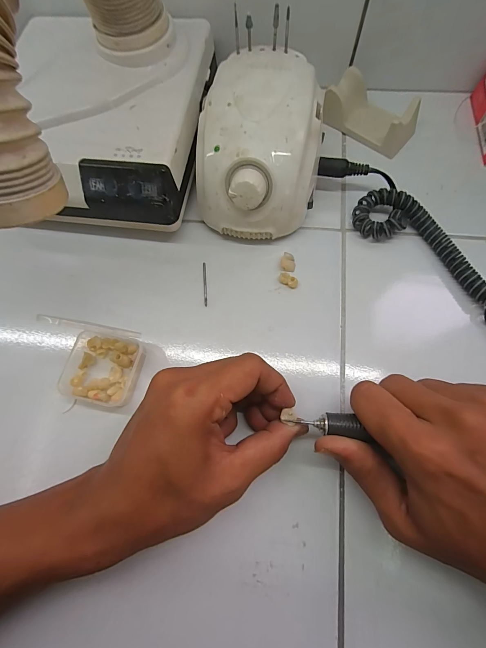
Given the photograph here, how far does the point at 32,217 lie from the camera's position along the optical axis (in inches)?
6.28

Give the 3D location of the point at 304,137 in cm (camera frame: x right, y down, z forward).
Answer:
(4.8, -14.6, 22.7)

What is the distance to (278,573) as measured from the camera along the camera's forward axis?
197 mm

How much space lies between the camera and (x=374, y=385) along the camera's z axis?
0.193 metres

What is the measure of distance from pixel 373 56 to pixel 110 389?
49.2 centimetres

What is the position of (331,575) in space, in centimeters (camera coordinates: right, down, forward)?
(6.0, 16.8, 19.5)

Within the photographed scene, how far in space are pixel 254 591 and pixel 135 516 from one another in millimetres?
108

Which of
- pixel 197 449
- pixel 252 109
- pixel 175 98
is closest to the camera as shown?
pixel 197 449

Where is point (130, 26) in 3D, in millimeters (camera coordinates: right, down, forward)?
(-89, -236, 231)

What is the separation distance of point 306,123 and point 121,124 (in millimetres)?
150

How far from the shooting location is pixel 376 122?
0.997 ft

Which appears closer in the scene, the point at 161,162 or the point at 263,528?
the point at 263,528

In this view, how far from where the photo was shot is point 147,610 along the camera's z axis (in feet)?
0.612

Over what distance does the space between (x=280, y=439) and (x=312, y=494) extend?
0.058 m

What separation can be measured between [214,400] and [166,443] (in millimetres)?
33

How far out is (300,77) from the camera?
23.1 centimetres

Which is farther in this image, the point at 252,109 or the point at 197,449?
the point at 252,109

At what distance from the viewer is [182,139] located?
0.807 feet

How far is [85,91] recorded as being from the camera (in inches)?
9.57

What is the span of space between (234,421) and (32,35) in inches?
15.94

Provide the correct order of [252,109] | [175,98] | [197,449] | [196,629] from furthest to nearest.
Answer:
[175,98] > [252,109] > [196,629] > [197,449]

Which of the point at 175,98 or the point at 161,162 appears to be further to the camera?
the point at 175,98

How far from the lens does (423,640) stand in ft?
0.584
